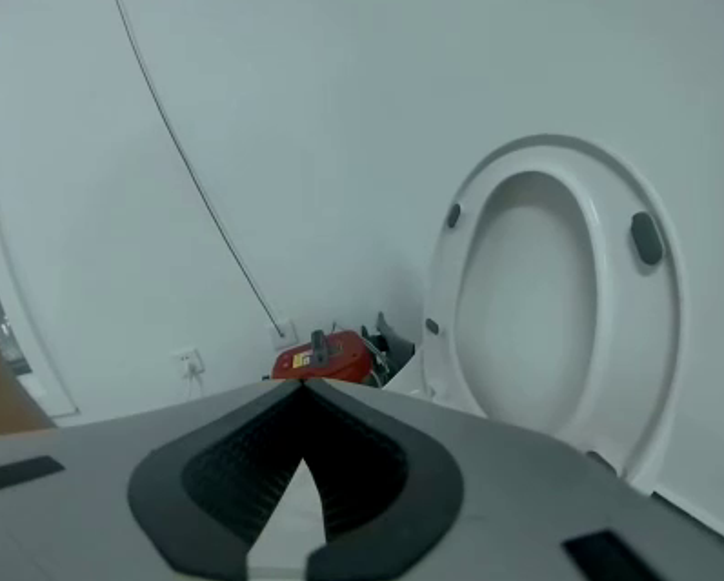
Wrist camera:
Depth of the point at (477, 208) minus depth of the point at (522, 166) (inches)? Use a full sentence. From the camera, the point at (477, 208) is more distant than the point at (522, 166) by 3.1 in.
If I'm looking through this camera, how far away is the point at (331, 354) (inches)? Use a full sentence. The distance from the camera to the point at (331, 354) is 26.9 in.
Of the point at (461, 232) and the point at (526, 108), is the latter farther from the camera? yes
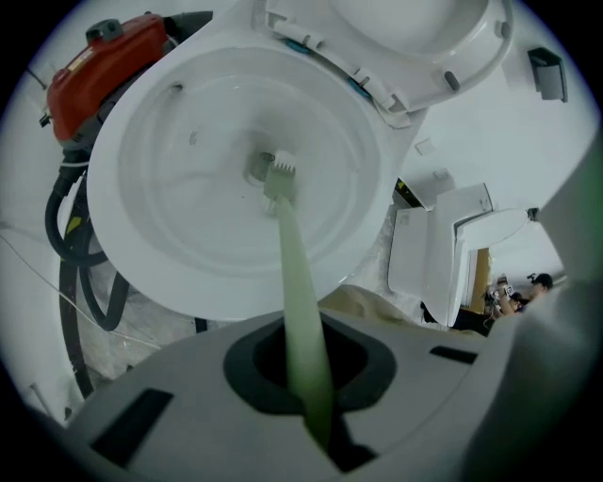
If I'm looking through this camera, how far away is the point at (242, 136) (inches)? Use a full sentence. The distance from the camera to the point at (242, 136) is 9.6 in.
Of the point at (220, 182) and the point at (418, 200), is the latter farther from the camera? yes
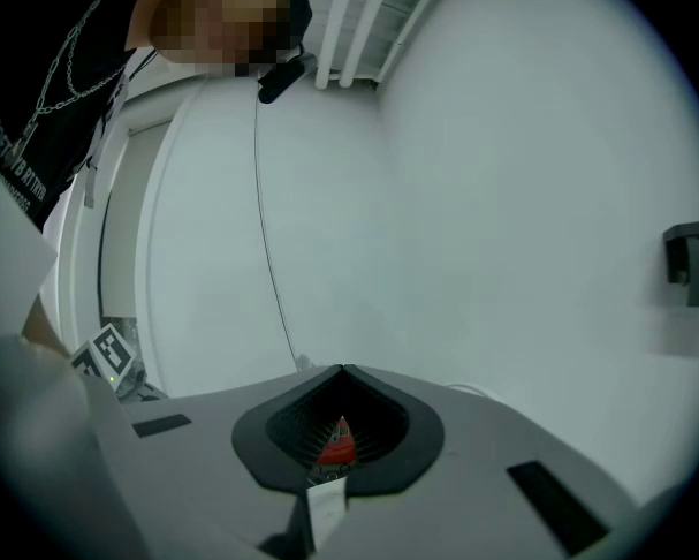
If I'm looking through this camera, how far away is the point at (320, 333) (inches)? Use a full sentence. The distance from the camera to the point at (320, 333) is 31.9 in.
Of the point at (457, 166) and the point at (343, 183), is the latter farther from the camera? yes
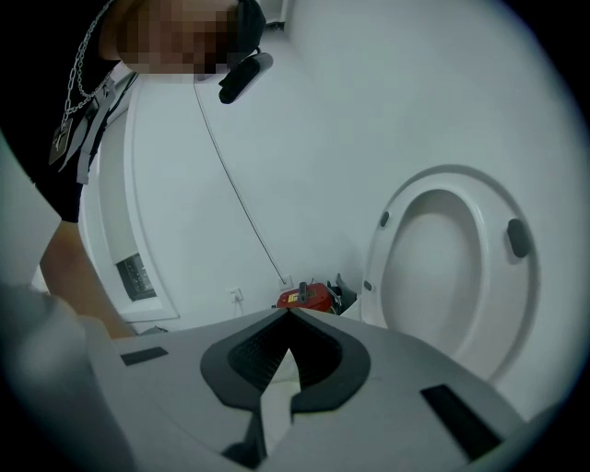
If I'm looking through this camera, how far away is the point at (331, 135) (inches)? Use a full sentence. The distance from the camera to the point at (331, 135) is 29.1 in.
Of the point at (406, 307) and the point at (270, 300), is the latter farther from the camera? yes
